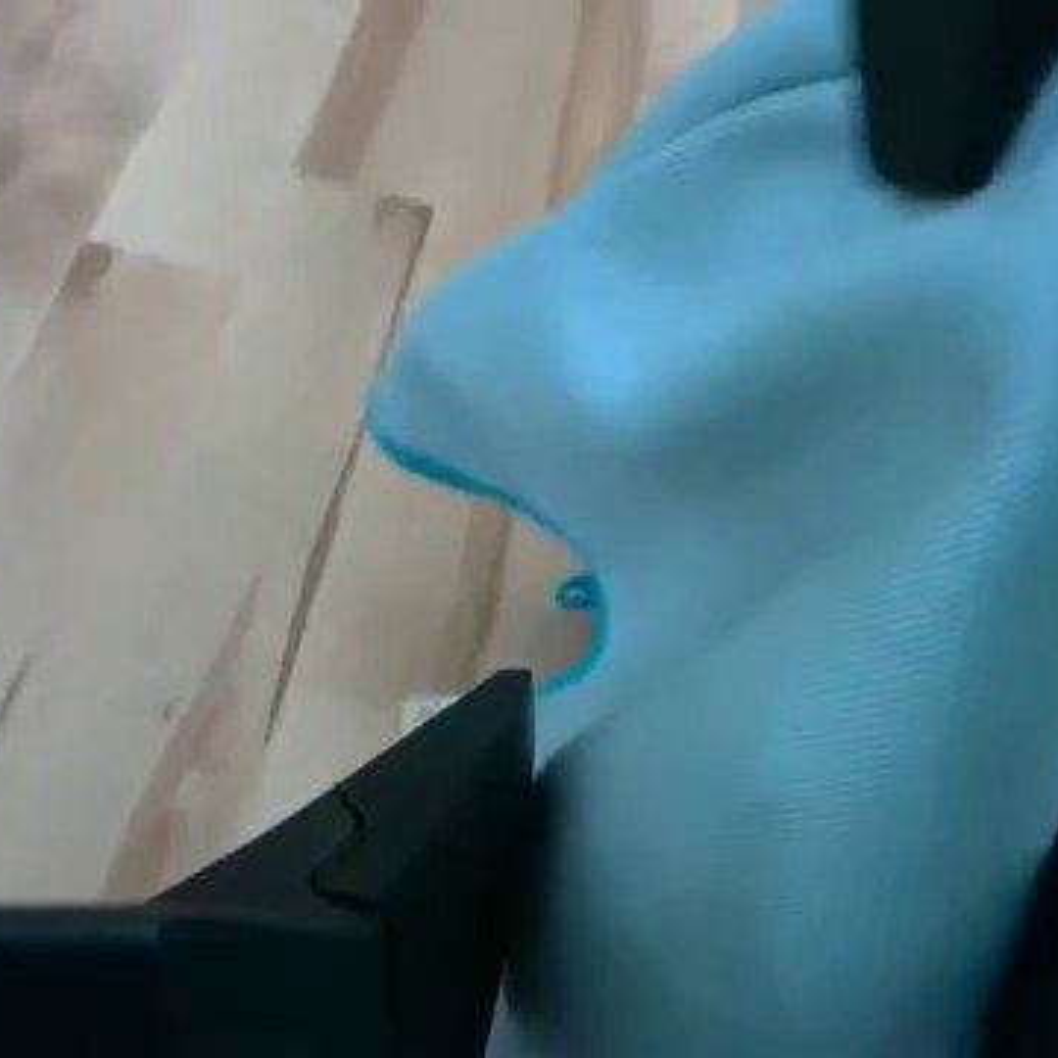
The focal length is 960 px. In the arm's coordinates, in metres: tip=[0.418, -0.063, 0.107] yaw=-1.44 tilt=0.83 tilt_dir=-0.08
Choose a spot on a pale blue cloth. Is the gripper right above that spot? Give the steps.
Pale blue cloth: pixel (821, 386)
Where the gripper would land: (710, 704)
Gap right in the image ≈ -0.003 m
Gap up in the image ≈ 0.013 m
Image right, in the arm's axes = (cos(yaw), sin(yaw)) = (cos(-1.44), sin(-1.44)) = (0.130, -0.991)
Image up, in the arm's axes = (-sin(yaw), cos(yaw)) = (0.991, 0.130)
Move = gap right × image right + gap up × image up = -0.003 × (0.130, -0.991) + 0.013 × (0.991, 0.130) = (0.012, 0.005) m
Target = tip + move = (0.418, -0.063) + (0.012, 0.005) = (0.430, -0.058) m
Distance to move = √(0.012² + 0.005²) = 0.013 m
Lined up (within 0.02 m)? 0.013 < 0.02, so yes
